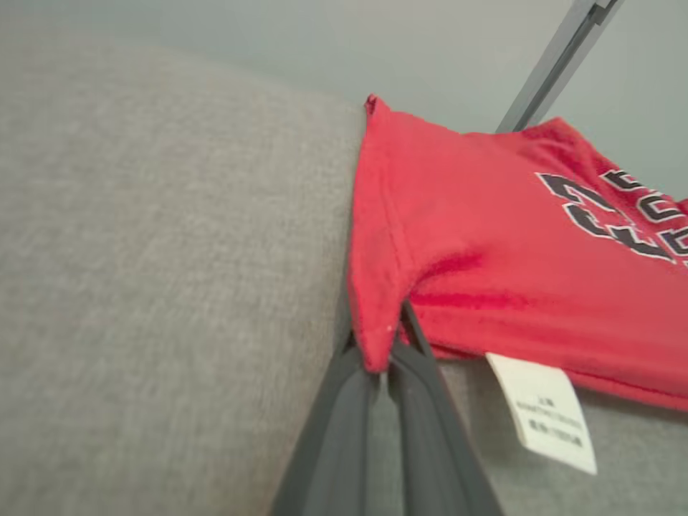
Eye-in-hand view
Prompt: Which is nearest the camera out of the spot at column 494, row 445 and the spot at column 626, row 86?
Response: The spot at column 494, row 445.

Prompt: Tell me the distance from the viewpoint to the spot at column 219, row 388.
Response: 8.9 centimeters.

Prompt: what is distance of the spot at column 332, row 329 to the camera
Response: 10.6 centimeters.

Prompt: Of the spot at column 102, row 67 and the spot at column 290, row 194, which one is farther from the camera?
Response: The spot at column 102, row 67.

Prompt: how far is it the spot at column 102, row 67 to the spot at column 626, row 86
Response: 51.4 centimeters.

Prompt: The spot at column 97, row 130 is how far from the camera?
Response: 13.4 centimeters.

